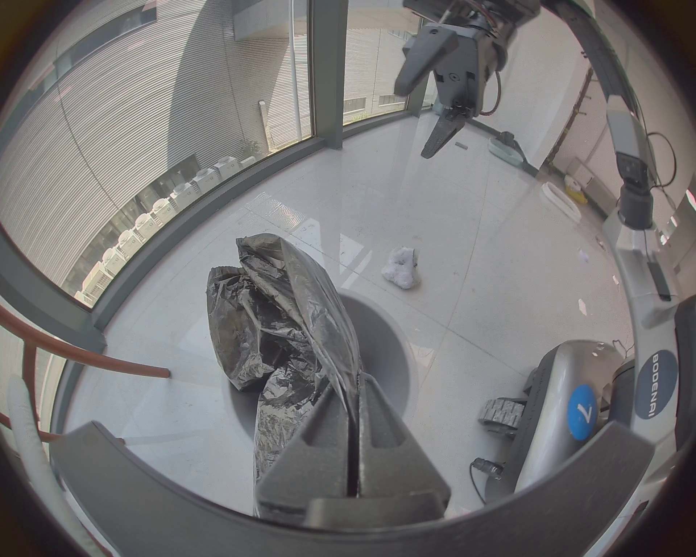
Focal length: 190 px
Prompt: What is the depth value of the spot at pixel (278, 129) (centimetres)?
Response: 72.6 centimeters

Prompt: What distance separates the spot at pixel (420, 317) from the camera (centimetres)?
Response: 48.1 centimeters

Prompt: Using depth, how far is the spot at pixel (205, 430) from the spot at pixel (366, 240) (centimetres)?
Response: 69.4 centimeters

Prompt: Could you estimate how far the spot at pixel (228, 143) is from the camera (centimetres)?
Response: 57.9 centimeters

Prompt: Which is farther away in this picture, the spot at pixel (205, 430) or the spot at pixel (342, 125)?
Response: the spot at pixel (342, 125)

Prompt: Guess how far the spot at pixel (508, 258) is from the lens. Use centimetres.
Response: 61.0 centimeters

